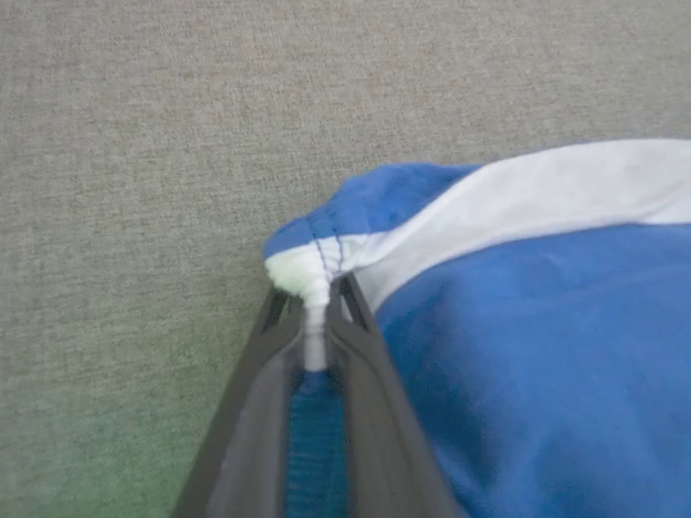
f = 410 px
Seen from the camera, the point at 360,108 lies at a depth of 13.5 cm.
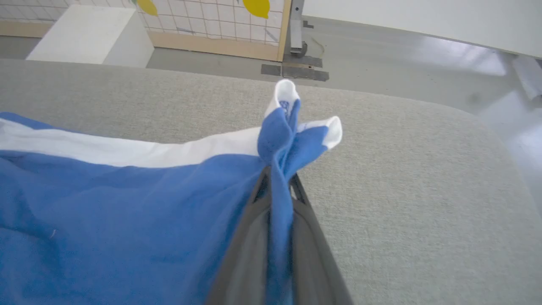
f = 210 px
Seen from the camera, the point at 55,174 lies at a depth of 16.8 cm.
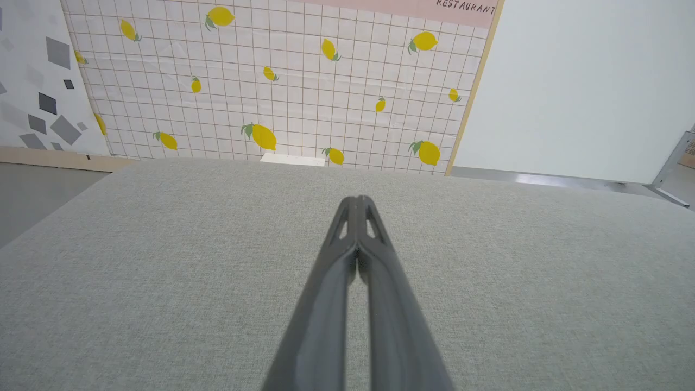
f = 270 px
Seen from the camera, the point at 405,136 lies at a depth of 93.3 cm.
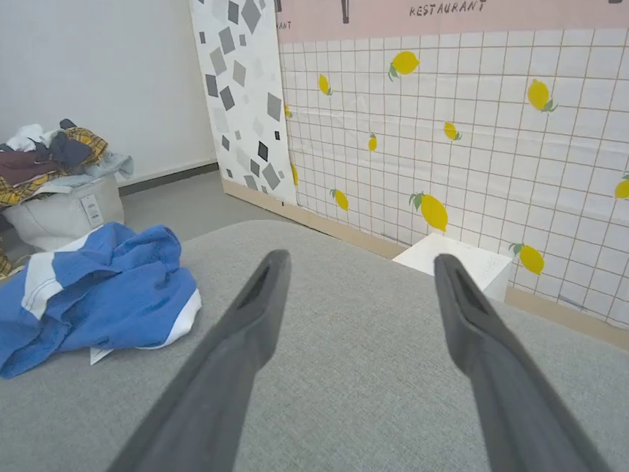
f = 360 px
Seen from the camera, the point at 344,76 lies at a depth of 97.8 cm.
